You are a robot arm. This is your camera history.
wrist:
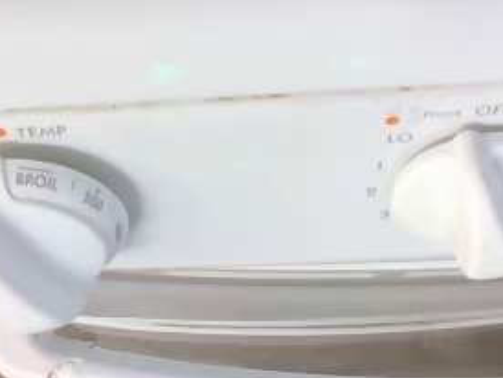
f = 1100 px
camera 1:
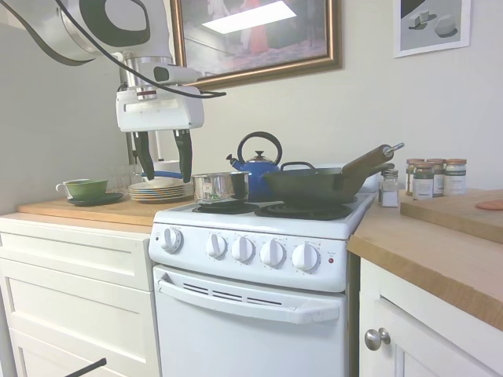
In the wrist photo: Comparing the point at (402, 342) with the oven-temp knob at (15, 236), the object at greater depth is the point at (402, 342).
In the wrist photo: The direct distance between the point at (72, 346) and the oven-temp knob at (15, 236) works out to 120 millimeters.
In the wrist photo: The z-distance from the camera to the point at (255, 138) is 299 millimeters.
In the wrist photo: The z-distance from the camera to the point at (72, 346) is 405 millimeters.
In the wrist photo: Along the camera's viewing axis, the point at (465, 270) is 317 millimeters out.
